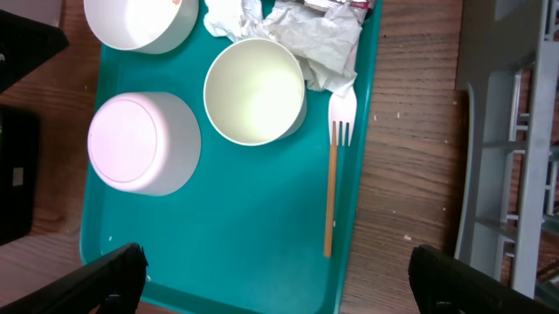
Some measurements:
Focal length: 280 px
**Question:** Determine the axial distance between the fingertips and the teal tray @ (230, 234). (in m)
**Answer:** 0.164 meters

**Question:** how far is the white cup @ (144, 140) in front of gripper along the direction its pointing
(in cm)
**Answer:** 17.6 centimeters

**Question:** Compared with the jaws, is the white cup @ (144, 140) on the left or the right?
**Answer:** Left

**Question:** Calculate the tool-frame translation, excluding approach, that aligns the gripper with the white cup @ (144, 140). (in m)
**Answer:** Left: 0.126 meters / down: 0.027 meters

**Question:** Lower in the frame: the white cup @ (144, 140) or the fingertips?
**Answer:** The fingertips

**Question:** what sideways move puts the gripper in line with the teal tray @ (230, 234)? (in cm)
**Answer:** Left: 5.0 centimeters

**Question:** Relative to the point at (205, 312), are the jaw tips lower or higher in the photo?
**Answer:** Higher

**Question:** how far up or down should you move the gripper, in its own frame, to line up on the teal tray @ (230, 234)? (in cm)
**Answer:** Down: 12.7 centimeters

